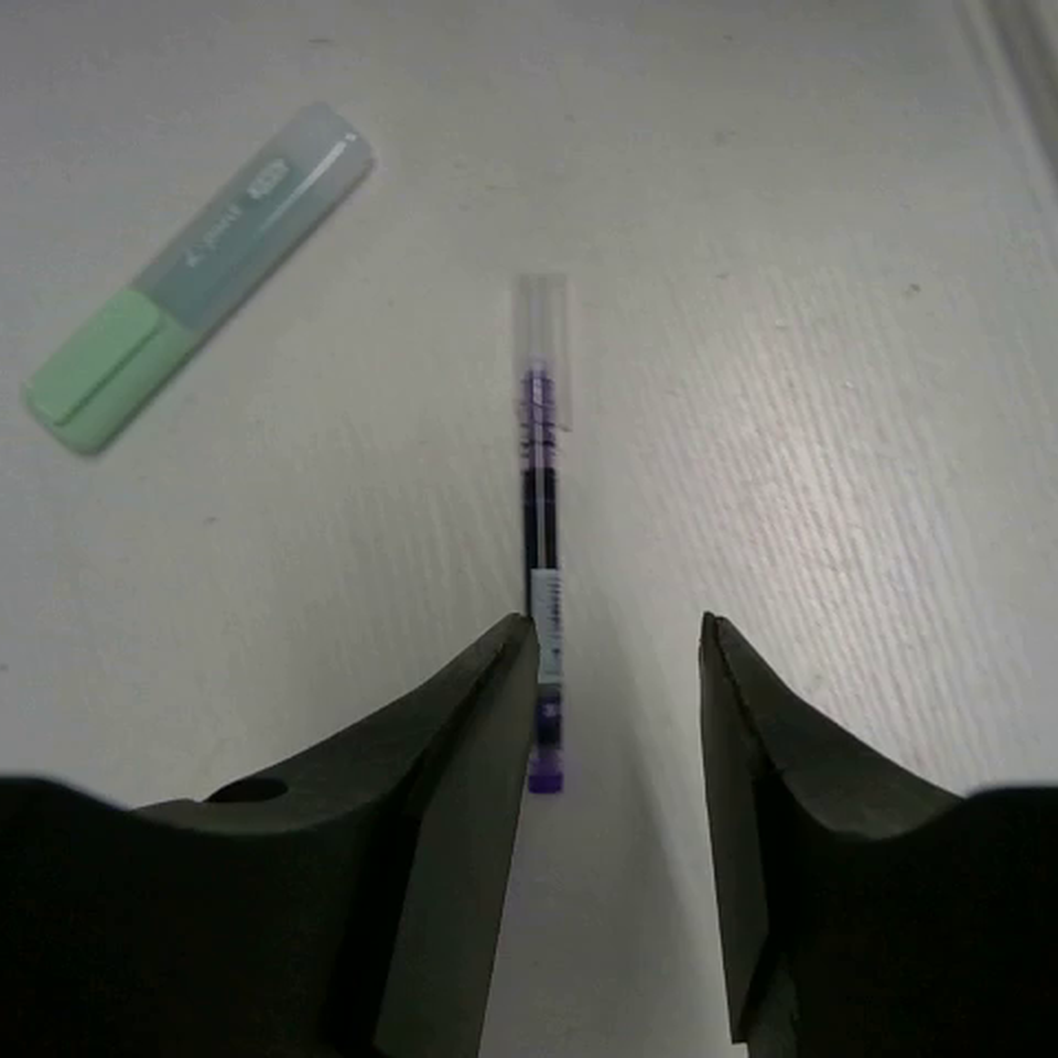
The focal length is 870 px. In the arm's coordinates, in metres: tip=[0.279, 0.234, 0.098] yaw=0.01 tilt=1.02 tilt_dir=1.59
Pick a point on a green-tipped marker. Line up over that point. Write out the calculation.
Green-tipped marker: at (190, 276)
Going straight down, the gripper lands at: (631, 646)
Error right in the image ≈ -0.120 m
Error up in the image ≈ 0.098 m
Image right, in the arm's axes = (cos(yaw), sin(yaw)) = (cos(0.01), sin(0.01)) = (1.000, 0.010)
Image up, in the arm's axes = (-sin(yaw), cos(yaw)) = (-0.010, 1.000)
Move = error right * image right + error up * image up = -0.120 * (1.000, 0.010) + 0.098 * (-0.010, 1.000) = (-0.121, 0.097) m
Target = tip + move = (0.279, 0.234) + (-0.121, 0.097) = (0.158, 0.331) m
Distance to move = sqrt((-0.121)^2 + 0.097^2) = 0.155 m
Lined up before the move (within 0.02 m)? 0.155 >= 0.02, so no
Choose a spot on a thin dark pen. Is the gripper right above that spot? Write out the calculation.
Thin dark pen: at (543, 549)
Going straight down, the gripper lands at: (631, 646)
Error right in the image ≈ -0.024 m
Error up in the image ≈ 0.025 m
Image right, in the arm's axes = (cos(yaw), sin(yaw)) = (cos(0.01), sin(0.01)) = (1.000, 0.010)
Image up, in the arm's axes = (-sin(yaw), cos(yaw)) = (-0.010, 1.000)
Move = error right * image right + error up * image up = -0.024 * (1.000, 0.010) + 0.025 * (-0.010, 1.000) = (-0.024, 0.025) m
Target = tip + move = (0.279, 0.234) + (-0.024, 0.025) = (0.255, 0.259) m
Distance to move = sqrt((-0.024)^2 + 0.025^2) = 0.035 m
Lined up (within 0.02 m)? 0.035 >= 0.02, so no
